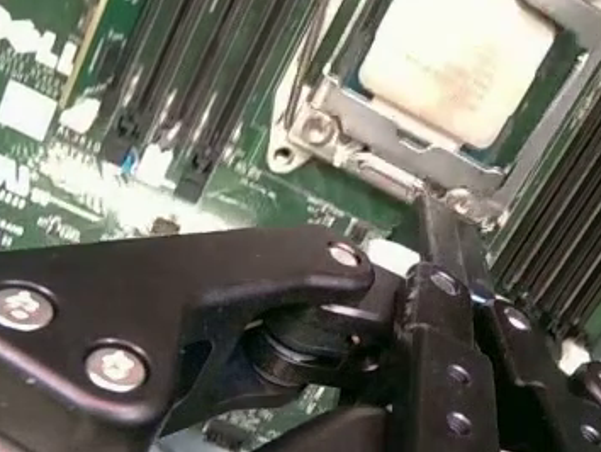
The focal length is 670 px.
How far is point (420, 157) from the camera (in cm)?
19.2
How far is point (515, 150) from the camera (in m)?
0.196
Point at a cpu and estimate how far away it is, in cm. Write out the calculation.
Pixel: (455, 48)
Edges: (391, 10), (528, 85)
Span in pixels = sqrt((528 - 391)**2 + (85 - 10)**2) = 156 px
True span ~ 4.3 cm
Distance = focal length * true span / span in pixels = 670 * 4.3 / 156 = 18.5 cm
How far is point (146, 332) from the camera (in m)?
0.076
